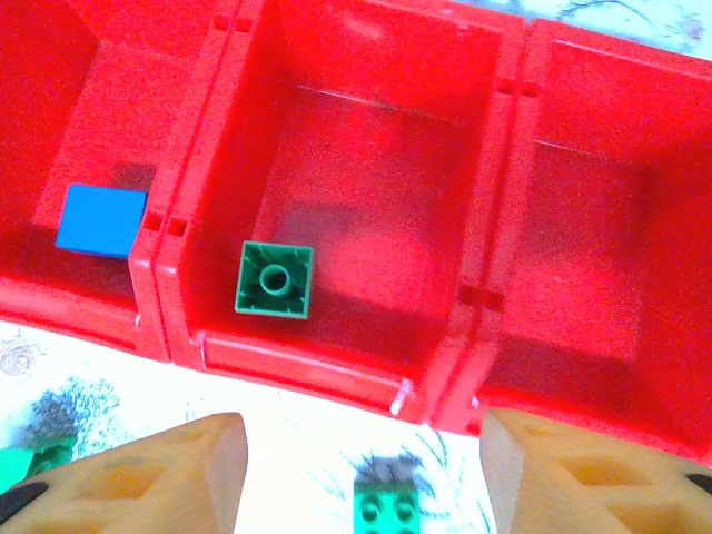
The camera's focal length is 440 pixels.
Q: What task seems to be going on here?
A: The gripper seems to be sorting toy bricks into bins, perhaps by colour.
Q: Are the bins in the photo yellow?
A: No, they're red.
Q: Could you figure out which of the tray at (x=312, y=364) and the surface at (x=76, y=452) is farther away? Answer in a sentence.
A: Between the tray at (x=312, y=364) and the surface at (x=76, y=452), the one lying at greater depth is the surface at (x=76, y=452).
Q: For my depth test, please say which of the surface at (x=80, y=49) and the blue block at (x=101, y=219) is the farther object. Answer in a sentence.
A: Between the blue block at (x=101, y=219) and the surface at (x=80, y=49), the one that lies farther from the camera is the surface at (x=80, y=49).
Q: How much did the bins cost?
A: The photo can't tell us what the bins cost.
